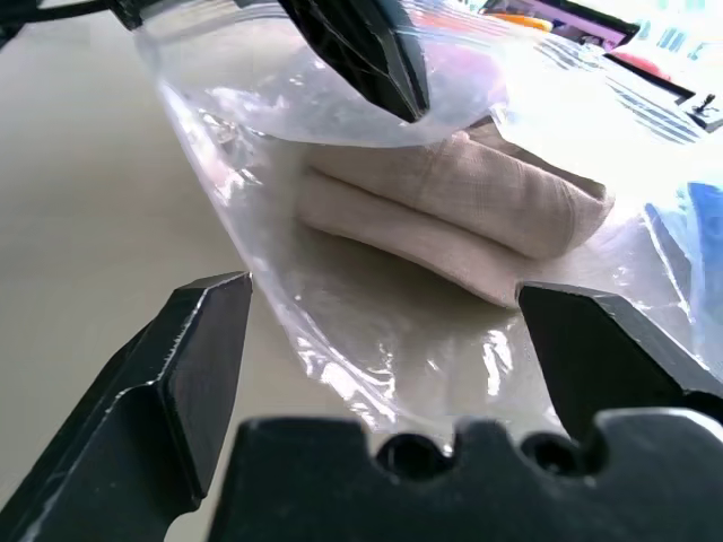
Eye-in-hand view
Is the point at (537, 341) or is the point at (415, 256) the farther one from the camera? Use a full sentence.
From the camera's viewpoint, the farther of the point at (537, 341) and the point at (415, 256) is the point at (415, 256).
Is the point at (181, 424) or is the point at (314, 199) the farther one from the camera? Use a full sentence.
From the camera's viewpoint, the farther of the point at (181, 424) and the point at (314, 199) is the point at (314, 199).
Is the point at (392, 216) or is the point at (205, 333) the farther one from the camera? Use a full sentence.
From the camera's viewpoint, the farther of the point at (392, 216) and the point at (205, 333) is the point at (392, 216).
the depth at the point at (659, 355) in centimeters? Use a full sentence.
The depth at the point at (659, 355) is 6.3 cm.
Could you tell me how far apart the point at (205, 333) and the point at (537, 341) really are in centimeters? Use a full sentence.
The vector from the point at (205, 333) to the point at (537, 341) has a length of 6.8 cm.
